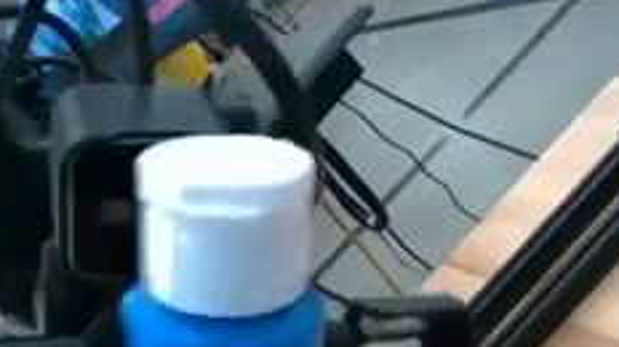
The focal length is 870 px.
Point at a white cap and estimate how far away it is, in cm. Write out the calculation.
Position in the image: (225, 185)
Edge pixels: (142, 226), (310, 226)
Size in pixels = 310 - 142 = 168 px
Physical size ≈ 2.5 cm
Depth = focal length × physical size / size in pixels = 870 × 2.5 / 168 = 12.9 cm
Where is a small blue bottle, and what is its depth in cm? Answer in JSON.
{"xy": [225, 305], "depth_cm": 12.8}
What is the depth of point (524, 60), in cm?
296.8
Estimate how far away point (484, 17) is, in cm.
348.0
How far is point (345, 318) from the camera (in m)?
0.240
